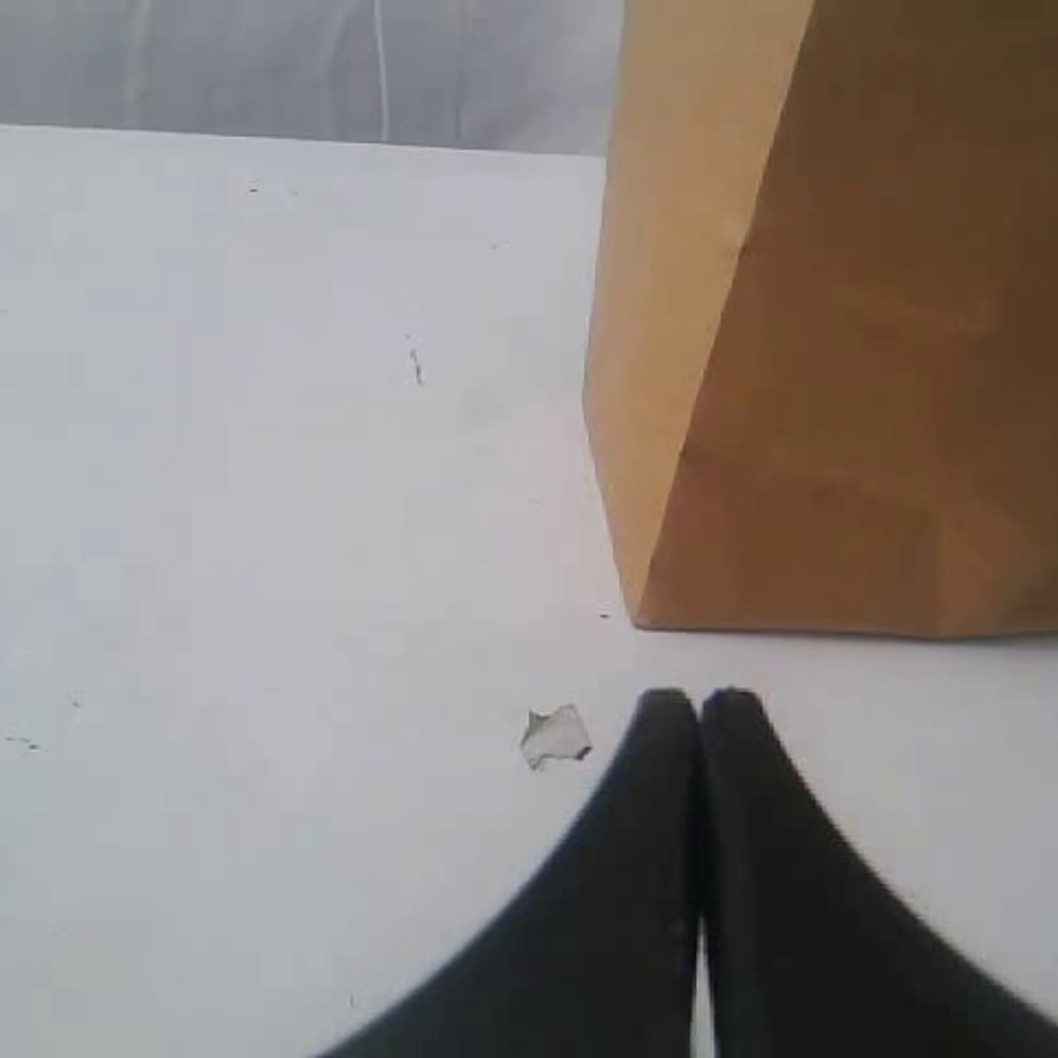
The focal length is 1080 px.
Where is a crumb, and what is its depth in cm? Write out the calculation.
Position in the image: (556, 735)
Edges: (520, 743), (585, 729)
Size in pixels = √((585 − 520)² + (743 − 729)²) = 66 px
Physical size ≈ 1.9 cm
Distance from the camera = focal length × physical size / size in pixels = 1080 × 1.9 / 66 = 31.1 cm
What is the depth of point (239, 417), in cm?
41.0
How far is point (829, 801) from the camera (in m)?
0.311
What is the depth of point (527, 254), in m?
0.581
